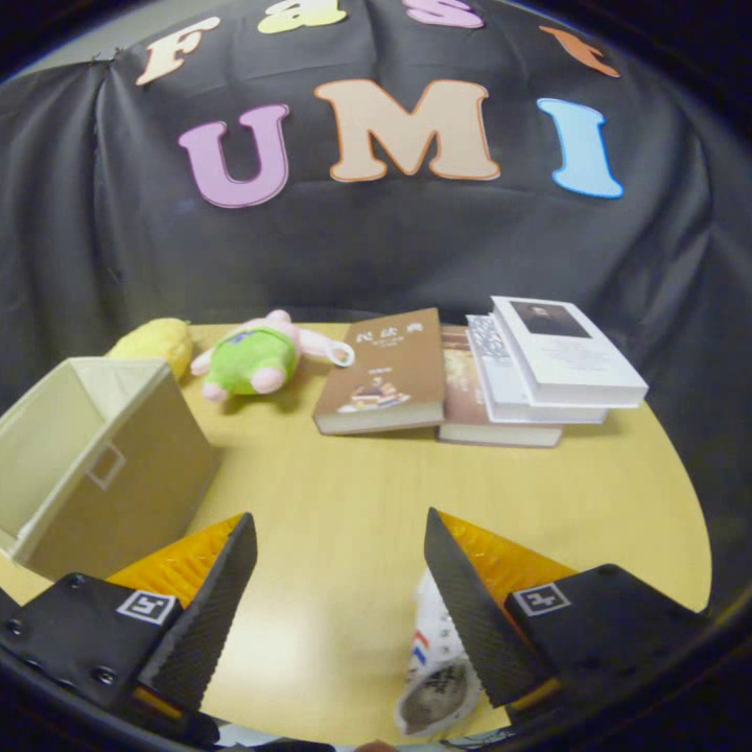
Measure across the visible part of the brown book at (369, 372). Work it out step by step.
Actual size ~ 16.8 cm
Edge pixels: (327, 376), (442, 366)
Size in the image = sqrt((442 - 327)**2 + (376 - 366)**2) = 115 px
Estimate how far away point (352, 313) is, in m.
0.854
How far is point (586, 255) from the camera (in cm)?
57.0
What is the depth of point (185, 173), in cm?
65.0
